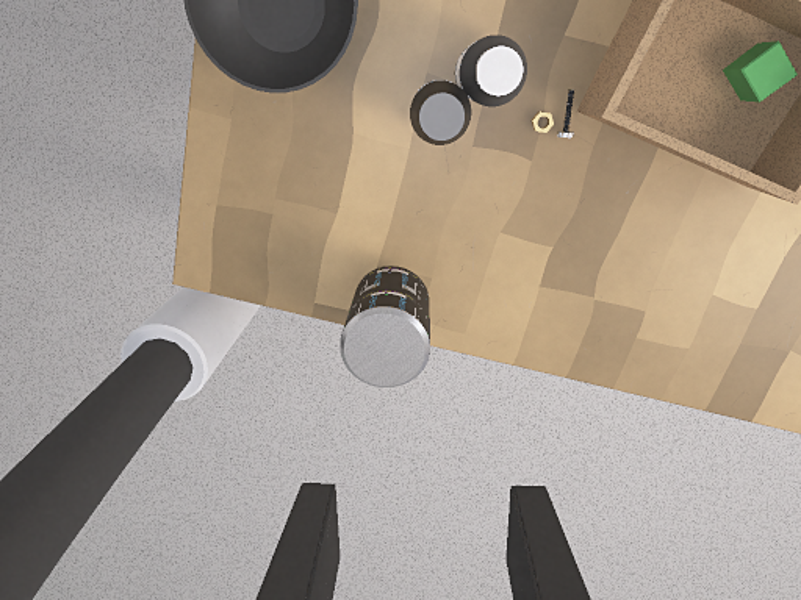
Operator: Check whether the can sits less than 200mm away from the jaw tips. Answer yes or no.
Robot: no
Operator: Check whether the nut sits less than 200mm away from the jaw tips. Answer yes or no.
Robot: no
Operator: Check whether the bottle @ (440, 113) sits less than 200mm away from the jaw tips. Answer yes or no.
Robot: no
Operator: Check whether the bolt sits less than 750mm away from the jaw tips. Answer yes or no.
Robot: yes
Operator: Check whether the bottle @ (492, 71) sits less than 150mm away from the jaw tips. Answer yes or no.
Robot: no
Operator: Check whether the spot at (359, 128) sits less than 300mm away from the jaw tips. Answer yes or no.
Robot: no
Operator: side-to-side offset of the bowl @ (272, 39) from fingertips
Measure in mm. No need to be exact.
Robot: left: 126mm
